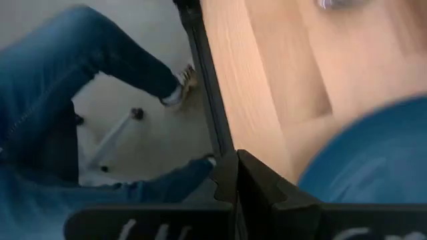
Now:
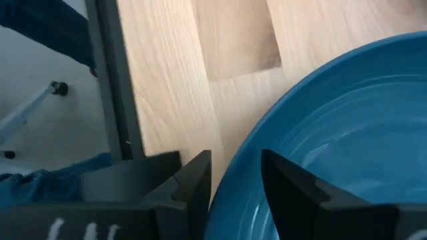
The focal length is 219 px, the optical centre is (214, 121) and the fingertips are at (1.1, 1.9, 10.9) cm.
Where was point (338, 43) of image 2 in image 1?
[377, 95]
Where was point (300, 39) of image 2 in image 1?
[346, 95]
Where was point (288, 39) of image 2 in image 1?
[337, 95]
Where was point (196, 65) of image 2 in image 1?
[272, 118]
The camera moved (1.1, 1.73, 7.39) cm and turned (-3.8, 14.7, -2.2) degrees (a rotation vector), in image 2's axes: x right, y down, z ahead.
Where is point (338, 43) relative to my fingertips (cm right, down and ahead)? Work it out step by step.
Same point in image 1: (377, 95)
Lens distortion: small
With the camera's turn undone = (377, 95) rotated by (3.8, -14.7, 2.2) degrees = (304, 89)
Parallax in y = 89 - 43 = 46 px
Pixels from centre = 89 - 121 = -32 px
Depth = (focal length * move down - pixels from centre * move ahead) / parallax = (219 * 1.73 - (-32) * 7.39) / 46 = (378.87 - (-236.48)) / 46 = 615.35 / 46 = 13.4 cm
Right of the camera = (x - centre x) * depth / focal length = (338 - 214) * 13.4 / 219 = 7.6 cm
Down from the camera = (y - centre y) * depth / focal length = (43 - 121) * 13.4 / 219 = -4.8 cm
Offset = (right, down, depth) - fingertips = (7.6, -4.8, 13.4) - (1.1, 1.9, 10.9) = (6.5, -6.7, 2.5) cm
Between the fingers? no
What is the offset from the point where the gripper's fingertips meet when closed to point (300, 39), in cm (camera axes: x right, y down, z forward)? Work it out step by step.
Same point in image 1: (346, 95)
Lens distortion: small
With the camera's turn undone = (346, 95) rotated by (3.8, -14.7, 2.2) degrees = (280, 87)
Parallax in y = 87 - 39 = 48 px
Pixels from centre = 87 - 121 = -34 px
Depth = (focal length * move down - pixels from centre * move ahead) / parallax = (219 * 1.73 - (-34) * 7.39) / 48 = (378.87 - (-251.26)) / 48 = 630.13 / 48 = 13.1 cm
Right of the camera = (x - centre x) * depth / focal length = (300 - 214) * 13.1 / 219 = 5.1 cm
Down from the camera = (y - centre y) * depth / focal length = (39 - 121) * 13.1 / 219 = -4.9 cm
Offset = (right, down, depth) - fingertips = (5.1, -4.9, 13.1) - (1.1, 1.9, 10.9) = (4.0, -6.8, 2.2) cm
Between the fingers? no
